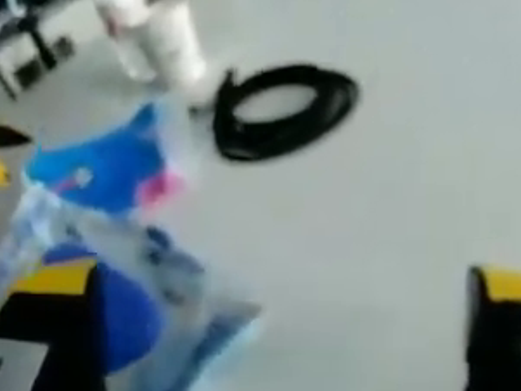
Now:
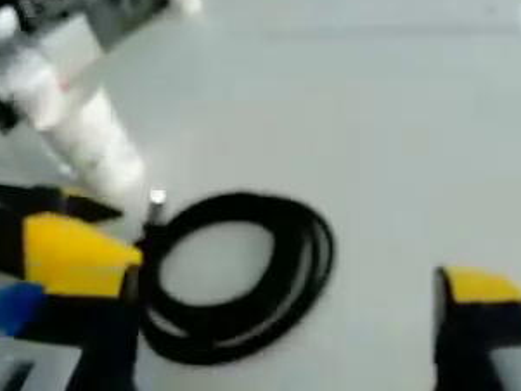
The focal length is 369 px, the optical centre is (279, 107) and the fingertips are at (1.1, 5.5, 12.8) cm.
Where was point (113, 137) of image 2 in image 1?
[190, 44]
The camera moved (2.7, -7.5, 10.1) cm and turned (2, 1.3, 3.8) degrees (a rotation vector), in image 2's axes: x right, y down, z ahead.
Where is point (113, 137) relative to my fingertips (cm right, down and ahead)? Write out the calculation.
Same point in image 1: (190, 44)
Lens distortion: too large to triangulate
Estimated depth ≈ 26.6 cm
Right of the camera ≈ -12.9 cm
Down from the camera ≈ 2.3 cm
Offset = (right, down, depth) - fingertips = (-12.9, 2.3, 26.6) - (1.1, 5.5, 12.8) = (-14.0, -3.2, 13.8) cm
Is that point where the fingertips would close? no
